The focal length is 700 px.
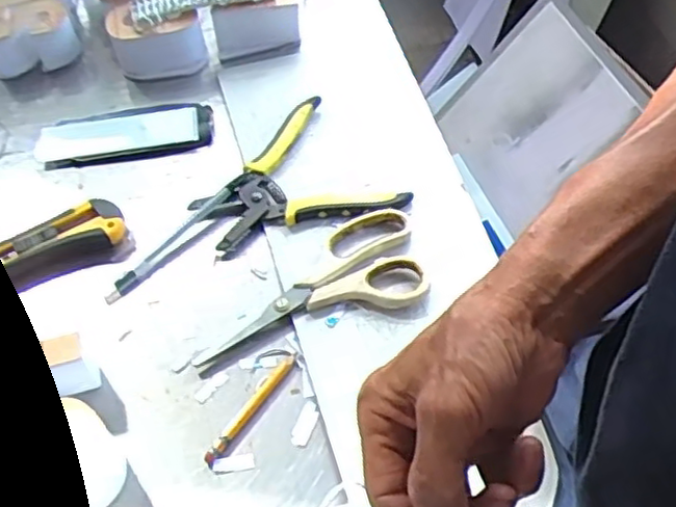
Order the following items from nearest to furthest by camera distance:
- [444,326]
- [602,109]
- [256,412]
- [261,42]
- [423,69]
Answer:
[444,326]
[256,412]
[261,42]
[602,109]
[423,69]

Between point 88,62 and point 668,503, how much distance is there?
641mm

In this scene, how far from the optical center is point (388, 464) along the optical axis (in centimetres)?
31.9

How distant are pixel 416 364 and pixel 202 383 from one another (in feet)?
0.688

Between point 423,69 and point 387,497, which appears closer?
point 387,497

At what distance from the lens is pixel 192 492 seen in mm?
429

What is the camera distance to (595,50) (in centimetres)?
135.2

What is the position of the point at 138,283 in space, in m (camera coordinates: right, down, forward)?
(-0.150, 0.022, 0.524)

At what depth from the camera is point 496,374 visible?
29.3 cm

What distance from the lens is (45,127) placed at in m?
0.620

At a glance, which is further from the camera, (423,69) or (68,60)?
(423,69)

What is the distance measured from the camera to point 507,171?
1.464 m

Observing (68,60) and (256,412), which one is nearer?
(256,412)

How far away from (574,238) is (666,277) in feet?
0.163

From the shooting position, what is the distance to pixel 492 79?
5.121ft

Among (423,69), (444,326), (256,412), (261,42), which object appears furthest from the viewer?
(423,69)

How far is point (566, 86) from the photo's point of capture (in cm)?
139.6

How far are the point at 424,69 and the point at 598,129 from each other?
59.7 cm

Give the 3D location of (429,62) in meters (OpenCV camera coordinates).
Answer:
(0.235, -0.494, 1.803)

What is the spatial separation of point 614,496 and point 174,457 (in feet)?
0.892

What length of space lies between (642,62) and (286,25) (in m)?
0.948

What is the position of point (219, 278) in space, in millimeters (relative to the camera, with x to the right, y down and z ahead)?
(-89, 19, 525)

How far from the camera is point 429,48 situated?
1817 millimetres
